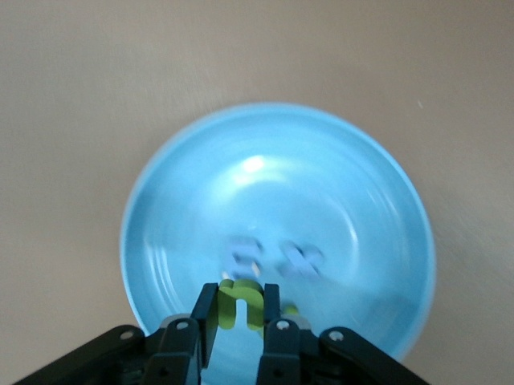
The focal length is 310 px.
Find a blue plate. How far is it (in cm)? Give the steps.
Location: (277, 192)
Edges: (126, 209), (432, 240)
Size in pixels = sqrt((432 - 126)**2 + (240 - 209)**2) = 308 px
True size ~ 19.2 cm
Distance = focal length * true size / size in pixels = 310 * 19.2 / 308 = 19.3 cm
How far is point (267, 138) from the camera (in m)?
0.202
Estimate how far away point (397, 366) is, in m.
0.094
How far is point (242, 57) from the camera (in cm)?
21.1
